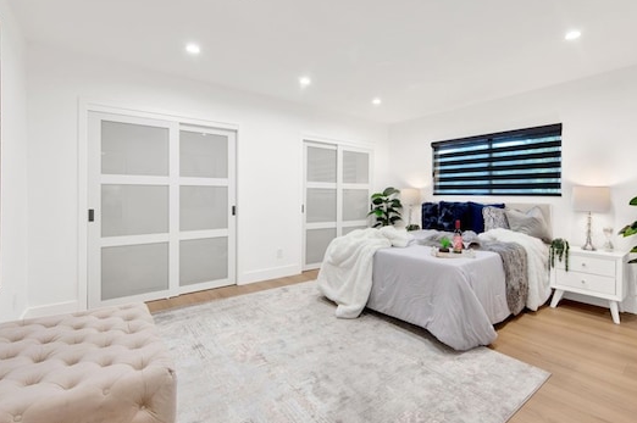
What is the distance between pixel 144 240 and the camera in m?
3.71

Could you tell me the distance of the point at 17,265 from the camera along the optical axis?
2858 mm

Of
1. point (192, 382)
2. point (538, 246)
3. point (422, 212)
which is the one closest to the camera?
point (192, 382)

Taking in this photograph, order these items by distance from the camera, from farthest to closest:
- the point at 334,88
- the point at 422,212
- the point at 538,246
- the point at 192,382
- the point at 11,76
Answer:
the point at 422,212 → the point at 334,88 → the point at 538,246 → the point at 11,76 → the point at 192,382

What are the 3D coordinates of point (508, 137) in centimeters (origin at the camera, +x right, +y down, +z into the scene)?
(259, -101, 405)

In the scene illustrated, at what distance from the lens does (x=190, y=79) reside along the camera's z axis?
3.89 metres

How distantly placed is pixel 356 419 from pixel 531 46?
3266 mm

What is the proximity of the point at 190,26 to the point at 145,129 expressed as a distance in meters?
1.47

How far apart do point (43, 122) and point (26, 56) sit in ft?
1.92

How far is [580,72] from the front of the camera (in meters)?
3.13

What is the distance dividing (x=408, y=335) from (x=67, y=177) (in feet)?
11.5

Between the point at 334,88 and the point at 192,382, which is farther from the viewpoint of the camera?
the point at 334,88

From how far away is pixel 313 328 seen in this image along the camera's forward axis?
2.87 m

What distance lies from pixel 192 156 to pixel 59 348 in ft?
8.67

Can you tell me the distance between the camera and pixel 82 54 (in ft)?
10.9

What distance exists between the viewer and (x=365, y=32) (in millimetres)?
2585

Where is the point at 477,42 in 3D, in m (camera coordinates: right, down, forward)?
(1.41, -1.50, 2.63)

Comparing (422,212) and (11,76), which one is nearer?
(11,76)

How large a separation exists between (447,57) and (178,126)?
10.1ft

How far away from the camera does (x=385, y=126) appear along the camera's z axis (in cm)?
581

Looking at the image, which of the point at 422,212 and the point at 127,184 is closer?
the point at 127,184

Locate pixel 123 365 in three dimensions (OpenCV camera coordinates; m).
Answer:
(-0.86, 0.69, 1.52)

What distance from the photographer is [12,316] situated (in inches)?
107
